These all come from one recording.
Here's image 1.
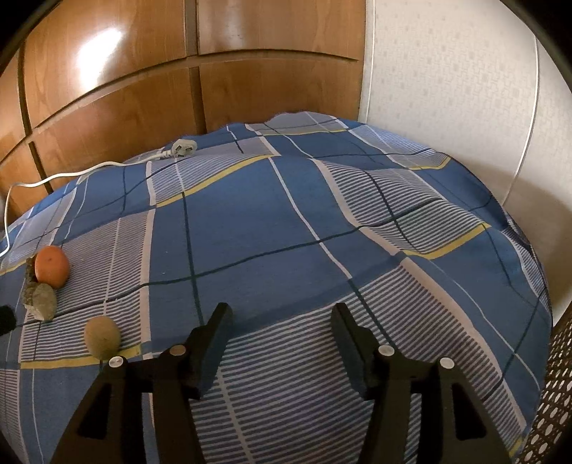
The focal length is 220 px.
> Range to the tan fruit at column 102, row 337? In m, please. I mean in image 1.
Around 0.085 m.
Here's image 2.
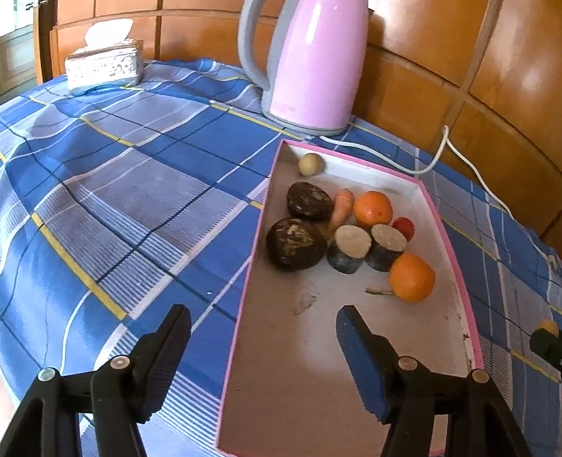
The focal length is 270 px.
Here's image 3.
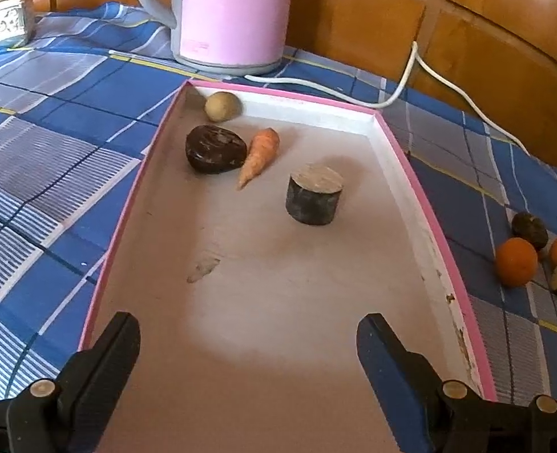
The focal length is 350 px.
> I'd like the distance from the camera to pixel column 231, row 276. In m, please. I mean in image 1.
Around 0.140 m.
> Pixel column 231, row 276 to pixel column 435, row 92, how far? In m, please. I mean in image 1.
Around 0.466 m.
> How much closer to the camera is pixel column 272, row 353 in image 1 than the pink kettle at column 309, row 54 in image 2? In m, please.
0.198 m.
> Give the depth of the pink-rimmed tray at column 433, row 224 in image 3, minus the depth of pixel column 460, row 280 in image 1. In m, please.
0.088 m.
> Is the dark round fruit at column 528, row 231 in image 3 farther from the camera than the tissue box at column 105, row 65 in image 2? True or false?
False.
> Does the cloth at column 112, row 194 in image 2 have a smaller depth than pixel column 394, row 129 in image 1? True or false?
True.
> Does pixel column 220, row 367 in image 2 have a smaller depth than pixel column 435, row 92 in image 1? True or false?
True.
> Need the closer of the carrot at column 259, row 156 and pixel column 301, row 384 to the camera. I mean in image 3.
Pixel column 301, row 384.
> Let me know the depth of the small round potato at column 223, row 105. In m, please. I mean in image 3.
Around 0.286 m.
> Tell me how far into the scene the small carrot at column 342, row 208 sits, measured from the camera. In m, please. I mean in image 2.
Around 0.249 m.
